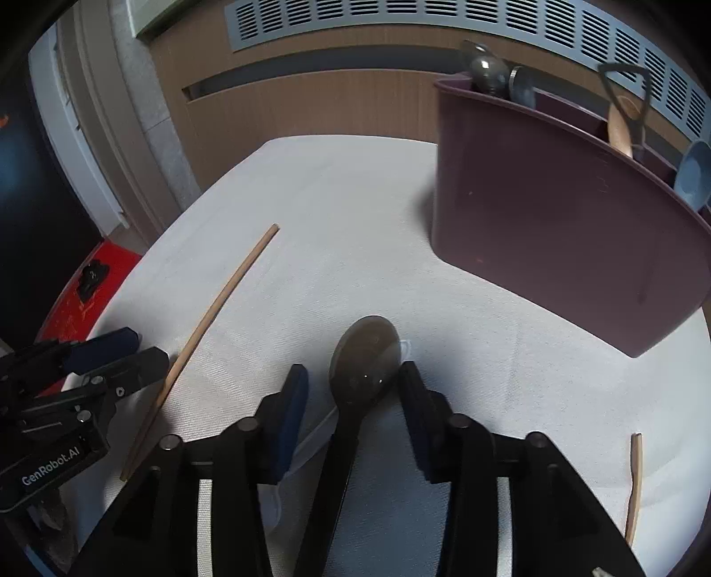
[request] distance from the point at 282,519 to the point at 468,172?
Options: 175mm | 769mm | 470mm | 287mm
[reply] 175mm
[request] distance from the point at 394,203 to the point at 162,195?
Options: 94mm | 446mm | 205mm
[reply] 446mm
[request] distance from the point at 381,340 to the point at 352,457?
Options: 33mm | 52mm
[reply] 52mm
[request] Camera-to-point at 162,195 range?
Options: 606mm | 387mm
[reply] 387mm
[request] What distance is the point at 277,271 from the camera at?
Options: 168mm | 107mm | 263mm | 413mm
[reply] 168mm
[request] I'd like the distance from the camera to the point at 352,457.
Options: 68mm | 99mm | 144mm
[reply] 99mm
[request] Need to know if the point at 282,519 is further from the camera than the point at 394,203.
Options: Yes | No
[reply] No
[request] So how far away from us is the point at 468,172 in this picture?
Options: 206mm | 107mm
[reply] 107mm
